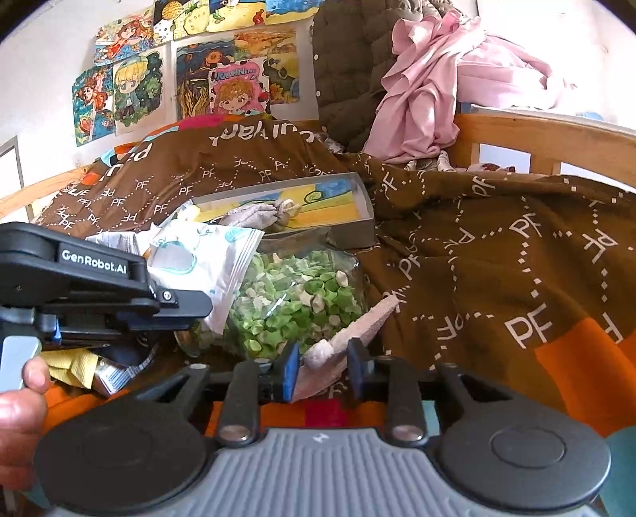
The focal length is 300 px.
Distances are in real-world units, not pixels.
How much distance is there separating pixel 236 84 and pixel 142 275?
1.229 metres

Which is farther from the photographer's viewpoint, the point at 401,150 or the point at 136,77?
the point at 136,77

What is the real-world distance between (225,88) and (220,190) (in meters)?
0.740

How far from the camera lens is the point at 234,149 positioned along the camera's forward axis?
67.2 cm

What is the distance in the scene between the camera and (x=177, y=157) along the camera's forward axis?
0.673 m

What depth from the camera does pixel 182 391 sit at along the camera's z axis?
71 millimetres

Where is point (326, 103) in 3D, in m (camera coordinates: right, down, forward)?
(0.018, -0.565, 0.847)

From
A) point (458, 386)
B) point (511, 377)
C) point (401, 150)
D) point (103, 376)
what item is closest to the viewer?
point (458, 386)

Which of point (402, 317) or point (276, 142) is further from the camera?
point (276, 142)

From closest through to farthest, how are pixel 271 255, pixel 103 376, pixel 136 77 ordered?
pixel 103 376 → pixel 271 255 → pixel 136 77

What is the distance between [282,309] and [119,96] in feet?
4.590

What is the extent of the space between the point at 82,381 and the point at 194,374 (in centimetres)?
18.2

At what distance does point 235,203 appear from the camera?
1.890 ft

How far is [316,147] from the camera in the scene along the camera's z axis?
0.658 m

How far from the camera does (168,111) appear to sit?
3.287 ft

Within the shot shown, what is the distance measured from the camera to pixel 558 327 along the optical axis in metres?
0.130

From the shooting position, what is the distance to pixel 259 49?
0.954 metres

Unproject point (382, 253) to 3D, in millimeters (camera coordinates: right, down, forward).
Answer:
(72, -27, 341)

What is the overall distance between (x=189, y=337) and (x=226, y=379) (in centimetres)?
16.7

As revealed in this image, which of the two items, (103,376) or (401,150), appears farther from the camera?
(401,150)

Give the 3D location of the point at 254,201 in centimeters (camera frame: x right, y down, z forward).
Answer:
(-13.3, -15.0, 56.9)

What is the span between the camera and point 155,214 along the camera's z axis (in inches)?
22.47

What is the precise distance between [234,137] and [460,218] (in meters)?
0.650
